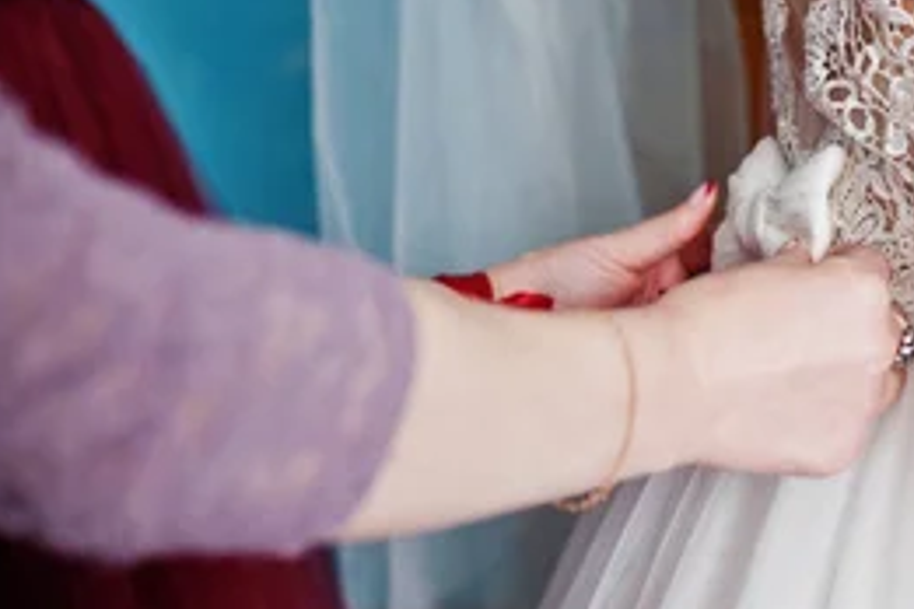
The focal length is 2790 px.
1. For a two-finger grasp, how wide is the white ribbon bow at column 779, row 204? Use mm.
Around 57 millimetres across.
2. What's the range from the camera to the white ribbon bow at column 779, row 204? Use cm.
I'd say 92.6 centimetres.
